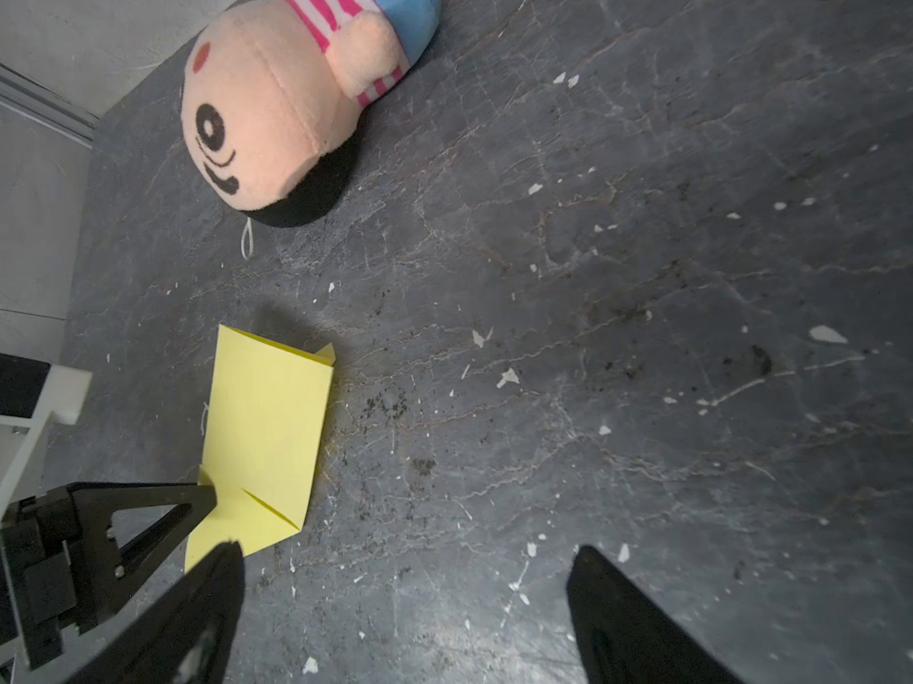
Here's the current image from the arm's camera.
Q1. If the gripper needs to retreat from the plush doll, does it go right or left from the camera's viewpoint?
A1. right

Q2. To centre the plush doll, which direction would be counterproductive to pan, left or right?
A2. right

